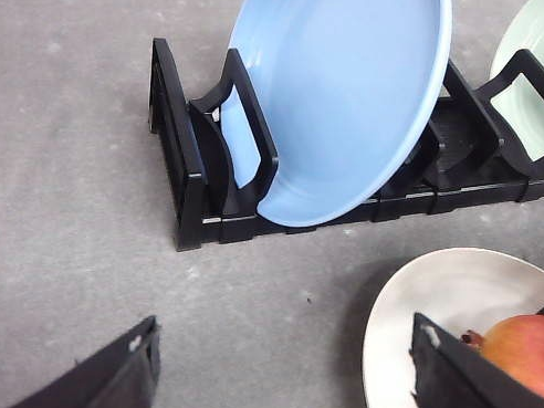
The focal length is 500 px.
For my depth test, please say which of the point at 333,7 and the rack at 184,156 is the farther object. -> point at 333,7
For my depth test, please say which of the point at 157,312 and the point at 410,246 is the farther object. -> point at 410,246
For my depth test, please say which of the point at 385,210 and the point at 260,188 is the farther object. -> point at 385,210
